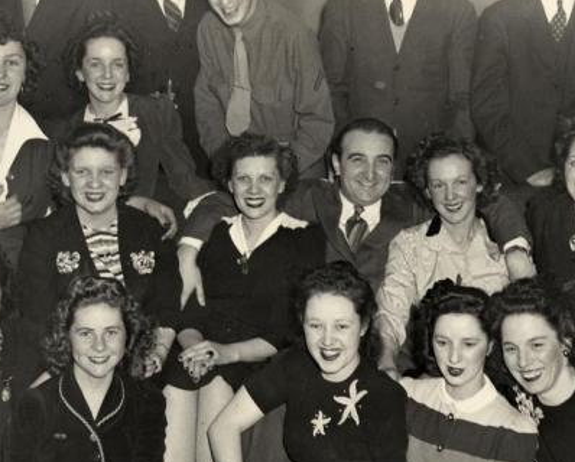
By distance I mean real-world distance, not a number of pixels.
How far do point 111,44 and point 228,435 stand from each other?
41.7 inches

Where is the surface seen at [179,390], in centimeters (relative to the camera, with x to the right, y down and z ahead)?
(-26, 39, 290)

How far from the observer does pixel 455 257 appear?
9.74ft

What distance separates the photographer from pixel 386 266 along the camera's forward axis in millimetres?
3003

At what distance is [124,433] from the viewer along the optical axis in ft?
9.07

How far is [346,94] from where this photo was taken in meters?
3.16

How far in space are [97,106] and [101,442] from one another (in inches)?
34.9

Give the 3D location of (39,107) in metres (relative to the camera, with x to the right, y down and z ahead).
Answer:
(-0.64, -0.32, 3.09)

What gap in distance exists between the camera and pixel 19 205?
3.05m

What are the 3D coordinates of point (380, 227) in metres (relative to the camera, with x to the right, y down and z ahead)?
(0.24, -0.01, 3.05)

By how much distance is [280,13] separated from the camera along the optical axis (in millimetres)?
3082

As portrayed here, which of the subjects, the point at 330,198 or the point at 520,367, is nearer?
the point at 520,367

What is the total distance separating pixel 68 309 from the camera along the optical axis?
2.79m

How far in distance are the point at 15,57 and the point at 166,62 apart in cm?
39

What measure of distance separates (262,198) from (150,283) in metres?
0.35

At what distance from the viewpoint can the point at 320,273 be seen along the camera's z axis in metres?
2.72

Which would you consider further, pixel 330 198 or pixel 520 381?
pixel 330 198

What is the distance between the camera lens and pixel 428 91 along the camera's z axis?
123 inches

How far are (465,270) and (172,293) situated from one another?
2.42 ft

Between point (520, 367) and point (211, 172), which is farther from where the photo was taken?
point (211, 172)

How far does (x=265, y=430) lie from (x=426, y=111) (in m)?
0.95
